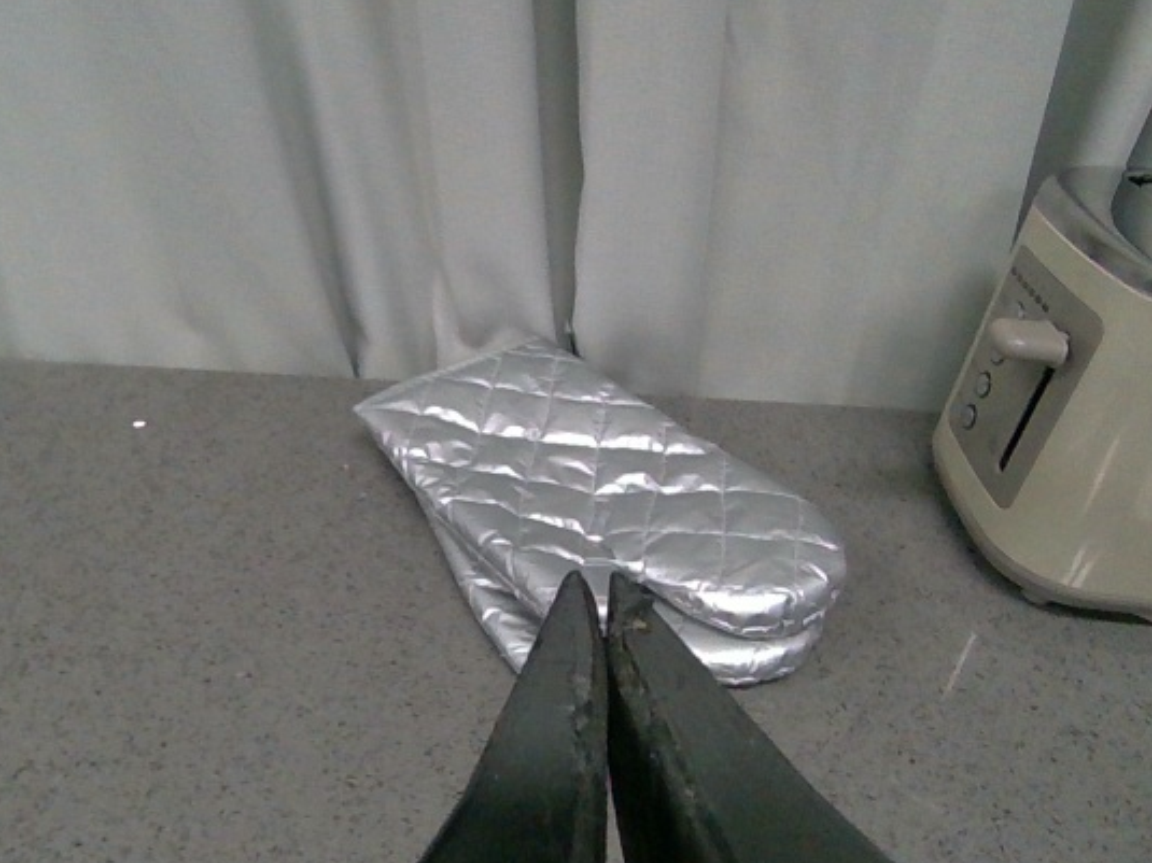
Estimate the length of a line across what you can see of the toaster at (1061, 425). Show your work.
True size ≈ 21.6 cm
Edges: (1061, 173), (1061, 603)
Apparent size = 603 - 173 = 430 px
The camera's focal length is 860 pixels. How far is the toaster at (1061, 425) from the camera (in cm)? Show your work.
Distance = focal length * true size / apparent size = 860 * 21.6 / 430 = 43.2 cm
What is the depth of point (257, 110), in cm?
50.0
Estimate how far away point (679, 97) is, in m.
0.468
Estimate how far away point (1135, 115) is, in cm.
46.3
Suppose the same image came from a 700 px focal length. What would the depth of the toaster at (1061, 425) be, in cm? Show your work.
Distance = focal length * true size / apparent size = 700 * 21.6 / 430 = 35.2 cm
